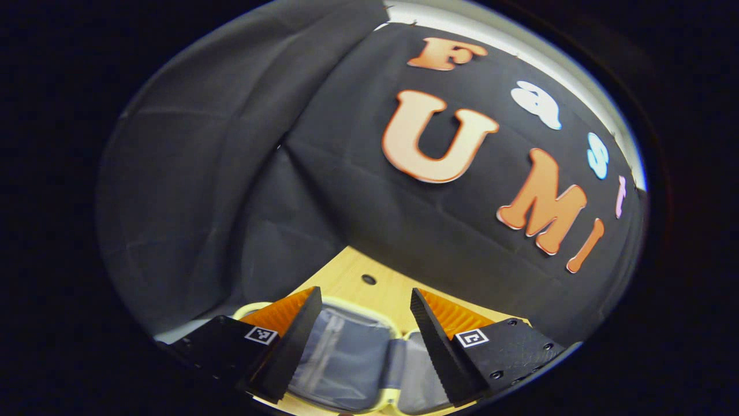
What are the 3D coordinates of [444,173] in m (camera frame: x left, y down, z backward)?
(-0.238, -0.135, -0.534)

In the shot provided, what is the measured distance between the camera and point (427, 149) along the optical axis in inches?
21.00

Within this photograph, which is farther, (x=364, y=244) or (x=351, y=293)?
(x=364, y=244)

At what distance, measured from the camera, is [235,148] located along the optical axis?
419mm

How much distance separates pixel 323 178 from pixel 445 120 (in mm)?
484

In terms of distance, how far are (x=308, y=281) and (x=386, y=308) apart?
0.247m

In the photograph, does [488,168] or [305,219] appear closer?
[488,168]

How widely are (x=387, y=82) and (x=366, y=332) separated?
0.841 metres

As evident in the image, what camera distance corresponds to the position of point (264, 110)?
420mm

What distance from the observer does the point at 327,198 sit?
26.80 inches

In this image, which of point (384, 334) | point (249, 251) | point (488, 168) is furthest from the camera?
point (249, 251)

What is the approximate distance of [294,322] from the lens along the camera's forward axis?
0.082m

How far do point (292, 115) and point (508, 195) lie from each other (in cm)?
80.4

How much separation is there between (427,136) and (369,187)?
0.274m

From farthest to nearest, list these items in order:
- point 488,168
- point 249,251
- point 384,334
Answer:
point 249,251 → point 488,168 → point 384,334

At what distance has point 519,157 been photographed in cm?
44.6

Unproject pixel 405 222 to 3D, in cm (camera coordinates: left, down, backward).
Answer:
(-12.6, 4.1, -61.7)

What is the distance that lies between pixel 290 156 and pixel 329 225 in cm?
34.7

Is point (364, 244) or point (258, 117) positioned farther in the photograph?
point (364, 244)

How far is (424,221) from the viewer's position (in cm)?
59.3

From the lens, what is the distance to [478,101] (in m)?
0.445

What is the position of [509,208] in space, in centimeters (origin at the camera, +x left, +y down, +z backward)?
(-47.9, -1.2, -49.5)

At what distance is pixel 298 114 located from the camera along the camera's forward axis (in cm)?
58.1
